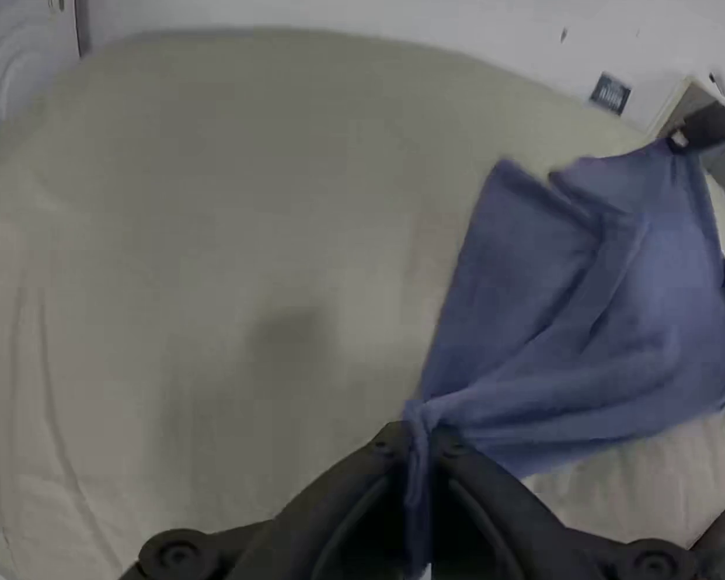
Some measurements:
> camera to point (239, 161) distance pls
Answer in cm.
Looks like 29.9 cm.
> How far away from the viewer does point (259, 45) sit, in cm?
57.9 cm from the camera.
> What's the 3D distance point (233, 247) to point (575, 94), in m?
They're about 1.280 m apart.
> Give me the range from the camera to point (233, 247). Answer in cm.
It's 24.0 cm away.
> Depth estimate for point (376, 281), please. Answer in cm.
Maybe 24.0 cm.
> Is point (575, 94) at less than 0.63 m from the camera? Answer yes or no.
no
